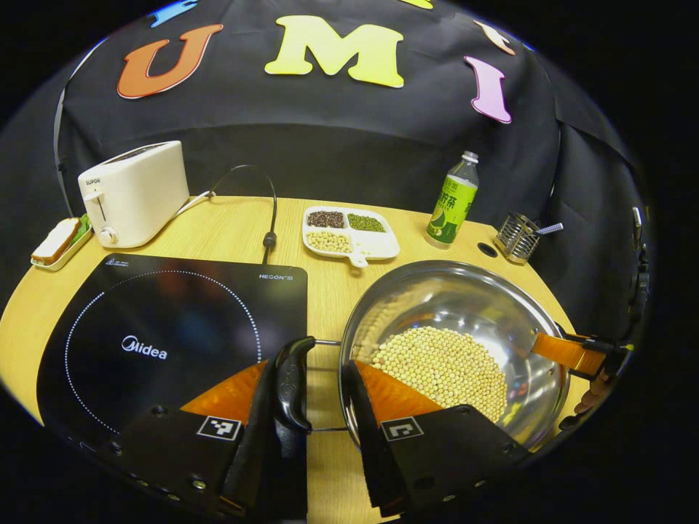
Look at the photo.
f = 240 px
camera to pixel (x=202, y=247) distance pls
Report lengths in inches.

10.8 in

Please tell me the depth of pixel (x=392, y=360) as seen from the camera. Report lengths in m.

0.183 m

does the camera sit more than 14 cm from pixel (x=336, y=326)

yes

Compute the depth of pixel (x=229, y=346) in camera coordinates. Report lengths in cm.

14.3 cm

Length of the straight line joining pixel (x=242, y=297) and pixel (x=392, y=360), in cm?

14.6 cm

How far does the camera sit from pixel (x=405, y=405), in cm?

8.3 cm

